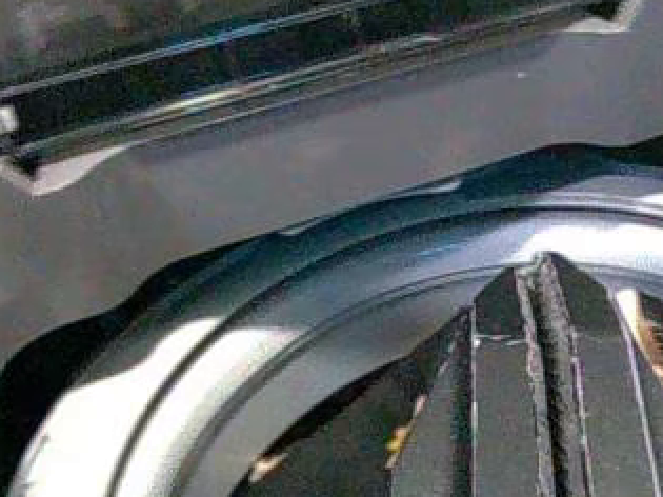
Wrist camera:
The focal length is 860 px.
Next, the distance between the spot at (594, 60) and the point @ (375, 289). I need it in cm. approx. 18 centimetres
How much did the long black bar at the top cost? The photo can't tell.
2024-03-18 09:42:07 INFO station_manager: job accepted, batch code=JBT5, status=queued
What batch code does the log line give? The batch code is JBT5.
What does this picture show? A close-up of a shiny, round, silvery rim on a grey surface, with dark gripper fingers in front of it and a long, glossy black bar above.
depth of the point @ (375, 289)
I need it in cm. approx. 50 centimetres
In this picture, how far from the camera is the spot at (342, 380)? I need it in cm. approx. 51 centimetres
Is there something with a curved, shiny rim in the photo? Yes, there is a curved, shiny rim in the photo.
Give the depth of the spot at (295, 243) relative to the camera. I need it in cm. approx. 49 centimetres
